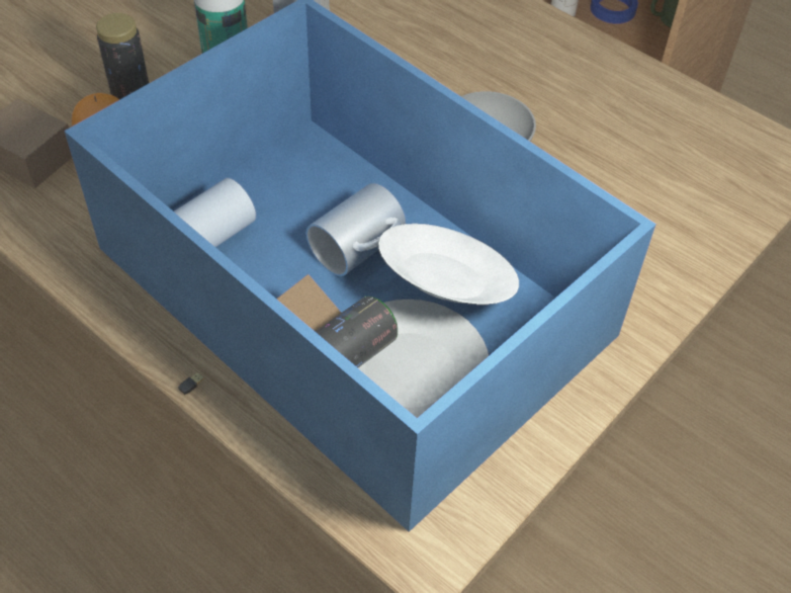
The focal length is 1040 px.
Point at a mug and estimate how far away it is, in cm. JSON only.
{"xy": [354, 228], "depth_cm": 137.3}
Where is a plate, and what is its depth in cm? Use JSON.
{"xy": [448, 264], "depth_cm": 136.4}
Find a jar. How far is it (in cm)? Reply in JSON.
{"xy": [122, 54], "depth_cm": 151.8}
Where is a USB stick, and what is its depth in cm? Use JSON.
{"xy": [190, 383], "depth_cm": 129.8}
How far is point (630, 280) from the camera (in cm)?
125.8
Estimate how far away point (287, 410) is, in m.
1.26
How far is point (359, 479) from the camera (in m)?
1.21
